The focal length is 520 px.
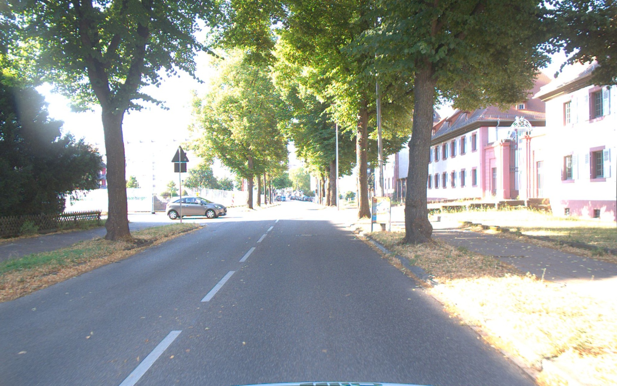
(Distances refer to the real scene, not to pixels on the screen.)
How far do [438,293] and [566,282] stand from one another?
200 cm

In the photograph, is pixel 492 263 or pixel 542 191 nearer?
pixel 492 263

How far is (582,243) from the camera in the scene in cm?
1192

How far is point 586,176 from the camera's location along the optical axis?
27932 mm

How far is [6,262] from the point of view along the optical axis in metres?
11.8

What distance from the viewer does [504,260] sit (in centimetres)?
1050

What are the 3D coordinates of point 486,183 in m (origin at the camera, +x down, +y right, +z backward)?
(-0.52, 14.62, -43.97)

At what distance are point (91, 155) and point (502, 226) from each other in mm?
17624

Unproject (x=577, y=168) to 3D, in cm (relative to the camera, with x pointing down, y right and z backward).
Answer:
(-115, 1467, -2881)

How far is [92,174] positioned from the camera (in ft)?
77.8

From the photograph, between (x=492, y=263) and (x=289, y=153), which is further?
(x=289, y=153)

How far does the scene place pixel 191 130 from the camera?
50136mm

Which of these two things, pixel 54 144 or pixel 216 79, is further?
pixel 216 79

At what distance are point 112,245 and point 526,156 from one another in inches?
1160

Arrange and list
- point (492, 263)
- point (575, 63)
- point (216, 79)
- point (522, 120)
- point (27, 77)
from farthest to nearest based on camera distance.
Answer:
point (216, 79), point (522, 120), point (27, 77), point (575, 63), point (492, 263)

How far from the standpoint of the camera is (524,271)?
9125mm

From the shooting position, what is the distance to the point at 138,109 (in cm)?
1542

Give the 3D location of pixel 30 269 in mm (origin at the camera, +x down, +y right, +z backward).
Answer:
(1445, -5424, -9930)

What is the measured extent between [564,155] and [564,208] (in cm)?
300

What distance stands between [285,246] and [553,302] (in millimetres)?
9366

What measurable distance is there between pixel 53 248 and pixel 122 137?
3574 millimetres

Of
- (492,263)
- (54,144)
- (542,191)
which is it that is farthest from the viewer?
(542,191)

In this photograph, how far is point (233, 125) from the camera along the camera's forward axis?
4650 centimetres
